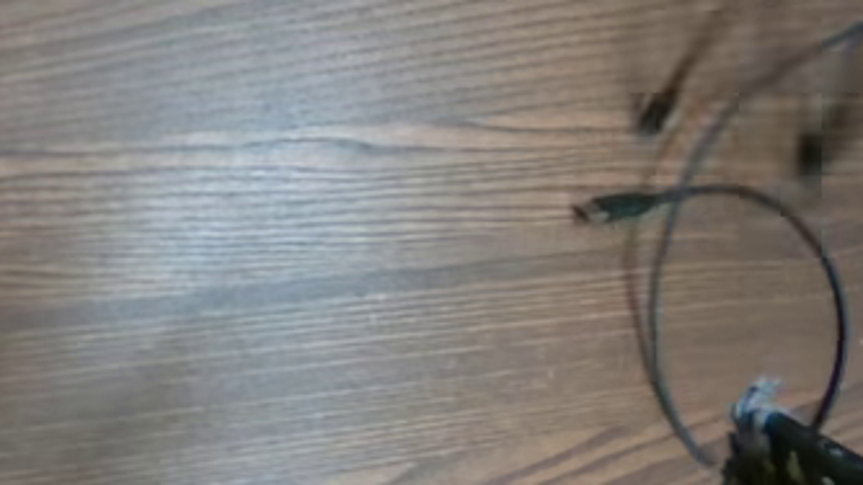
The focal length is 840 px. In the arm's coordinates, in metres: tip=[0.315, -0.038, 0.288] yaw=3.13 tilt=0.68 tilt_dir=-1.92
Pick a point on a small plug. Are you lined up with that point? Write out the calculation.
Small plug: pixel (616, 207)
Where the gripper would land if it went straight down: (157, 332)
Error right in the image: about 0.237 m
Error up in the image: about 0.065 m
Image right, in the arm's axes = (cos(yaw), sin(yaw)) = (cos(3.13), sin(3.13)) = (-1.000, 0.012)
Image up, in the arm's axes = (-sin(yaw), cos(yaw)) = (-0.012, -1.000)
Move = error right * image right + error up * image up = 0.237 * (-1.000, 0.012) + 0.065 * (-0.012, -1.000) = (-0.238, -0.062) m
Goal = tip + move = (0.315, -0.038) + (-0.238, -0.062) = (0.077, -0.100) m
Length of the move = sqrt((-0.238)^2 + (-0.062)^2) = 0.246 m
Lined up (within 0.02 m)? 0.246 >= 0.02, so no
